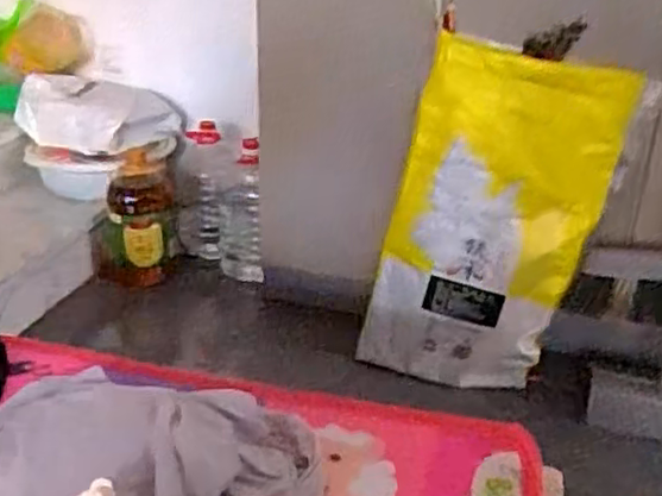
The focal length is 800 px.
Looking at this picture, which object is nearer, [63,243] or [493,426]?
[493,426]

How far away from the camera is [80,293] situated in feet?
6.090

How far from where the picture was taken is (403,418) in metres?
0.857

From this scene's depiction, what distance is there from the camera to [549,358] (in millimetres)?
1441

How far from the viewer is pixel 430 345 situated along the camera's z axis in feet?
4.961

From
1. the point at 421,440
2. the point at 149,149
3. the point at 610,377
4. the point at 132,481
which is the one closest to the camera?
the point at 132,481

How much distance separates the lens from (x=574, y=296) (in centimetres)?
141.3

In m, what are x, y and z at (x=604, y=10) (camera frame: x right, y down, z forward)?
(0.472, -0.410, 1.422)

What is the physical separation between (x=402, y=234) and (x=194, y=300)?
0.615 meters

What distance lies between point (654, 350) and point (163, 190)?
1.057 metres

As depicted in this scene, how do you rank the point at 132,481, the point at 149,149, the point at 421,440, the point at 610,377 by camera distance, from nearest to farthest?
the point at 132,481 → the point at 421,440 → the point at 610,377 → the point at 149,149

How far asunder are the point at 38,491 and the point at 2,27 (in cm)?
149.2

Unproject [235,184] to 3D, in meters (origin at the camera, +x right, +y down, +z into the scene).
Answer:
(-0.211, -0.140, 1.783)

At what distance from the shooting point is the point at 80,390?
0.831 metres

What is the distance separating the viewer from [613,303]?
137.9 cm

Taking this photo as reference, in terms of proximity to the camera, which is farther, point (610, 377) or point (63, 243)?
point (63, 243)

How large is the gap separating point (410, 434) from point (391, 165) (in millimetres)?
1171

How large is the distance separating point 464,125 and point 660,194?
344mm

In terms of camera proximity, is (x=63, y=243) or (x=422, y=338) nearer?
(x=422, y=338)

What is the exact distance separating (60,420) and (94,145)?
112.1 cm

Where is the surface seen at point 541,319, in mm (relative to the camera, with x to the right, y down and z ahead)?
(370, 126, 1429)

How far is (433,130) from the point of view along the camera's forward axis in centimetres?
145.0

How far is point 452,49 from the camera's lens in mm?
1361
